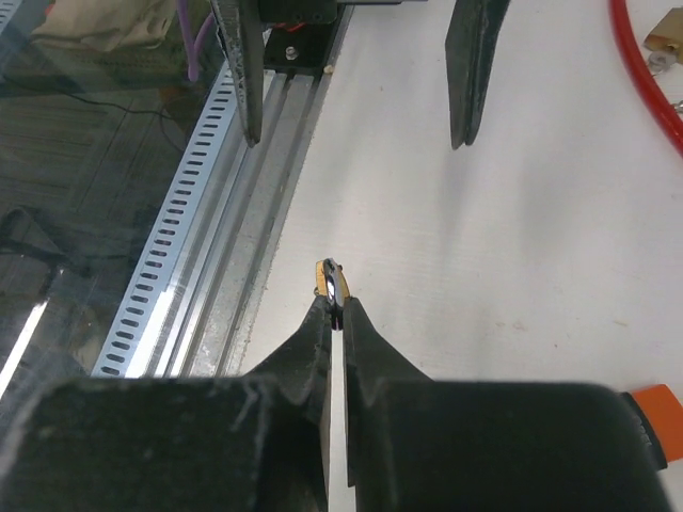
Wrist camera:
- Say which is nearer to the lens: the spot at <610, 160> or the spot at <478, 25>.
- the spot at <478, 25>
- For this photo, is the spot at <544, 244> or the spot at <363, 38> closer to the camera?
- the spot at <544, 244>
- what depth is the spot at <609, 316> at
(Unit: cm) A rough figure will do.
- roughly 30 cm
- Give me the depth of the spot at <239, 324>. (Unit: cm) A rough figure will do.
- roughly 34 cm
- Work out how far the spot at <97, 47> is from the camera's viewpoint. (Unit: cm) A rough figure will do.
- roughly 55 cm
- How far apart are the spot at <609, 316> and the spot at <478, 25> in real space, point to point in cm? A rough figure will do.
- roughly 24 cm
